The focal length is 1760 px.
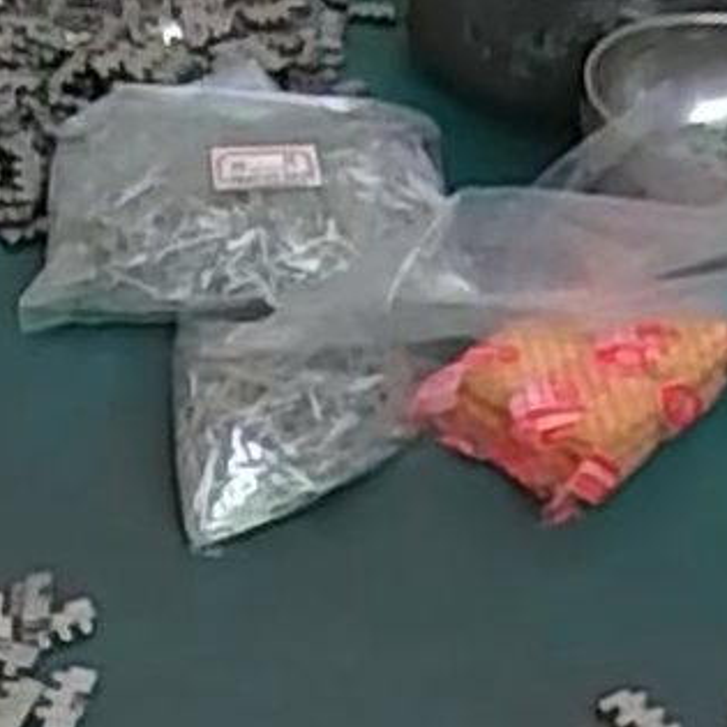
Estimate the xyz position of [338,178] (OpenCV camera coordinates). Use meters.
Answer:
(-0.008, -0.058, 0.555)

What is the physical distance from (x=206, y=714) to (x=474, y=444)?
123 millimetres

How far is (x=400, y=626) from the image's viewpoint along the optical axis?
457 mm

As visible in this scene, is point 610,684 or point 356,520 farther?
point 356,520

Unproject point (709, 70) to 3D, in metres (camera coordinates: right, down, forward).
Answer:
(0.115, -0.098, 0.597)

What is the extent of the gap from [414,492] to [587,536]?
48 millimetres

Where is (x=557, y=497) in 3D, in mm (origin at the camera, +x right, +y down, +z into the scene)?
(52, 36, 489)

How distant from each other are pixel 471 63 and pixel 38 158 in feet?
0.56

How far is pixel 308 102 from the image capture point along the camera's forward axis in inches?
23.81

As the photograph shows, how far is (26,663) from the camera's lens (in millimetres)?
432

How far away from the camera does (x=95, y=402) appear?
0.52m

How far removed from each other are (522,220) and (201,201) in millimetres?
121

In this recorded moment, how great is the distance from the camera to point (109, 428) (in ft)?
1.68

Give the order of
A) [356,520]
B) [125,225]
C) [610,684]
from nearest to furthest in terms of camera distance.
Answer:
[610,684]
[356,520]
[125,225]

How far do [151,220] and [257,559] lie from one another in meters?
0.12

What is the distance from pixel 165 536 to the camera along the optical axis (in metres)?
0.47

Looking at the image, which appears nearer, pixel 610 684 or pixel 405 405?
pixel 610 684

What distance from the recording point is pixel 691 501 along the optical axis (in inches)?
20.32

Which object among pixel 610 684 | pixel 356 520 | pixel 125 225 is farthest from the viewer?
pixel 125 225

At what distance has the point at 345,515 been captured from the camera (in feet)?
1.60

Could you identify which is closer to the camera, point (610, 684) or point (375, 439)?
point (610, 684)

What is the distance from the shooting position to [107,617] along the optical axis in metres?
0.44

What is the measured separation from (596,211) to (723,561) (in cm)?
10.1
